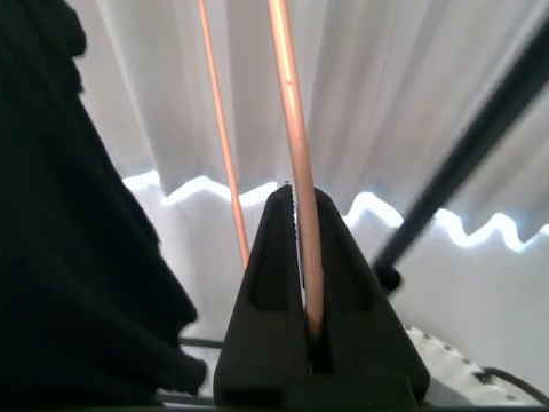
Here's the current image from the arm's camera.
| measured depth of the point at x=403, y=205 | 123 centimetres |
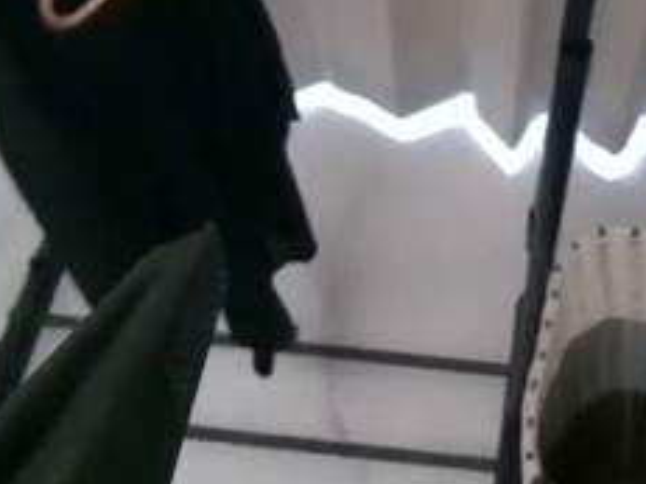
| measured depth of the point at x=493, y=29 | 138 centimetres |
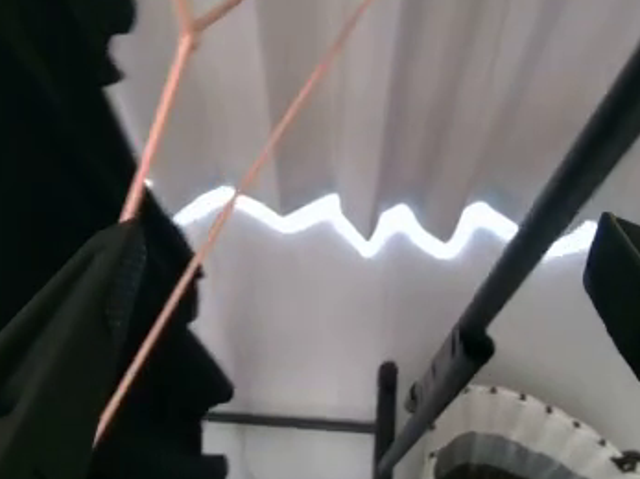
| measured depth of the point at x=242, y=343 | 121 centimetres |
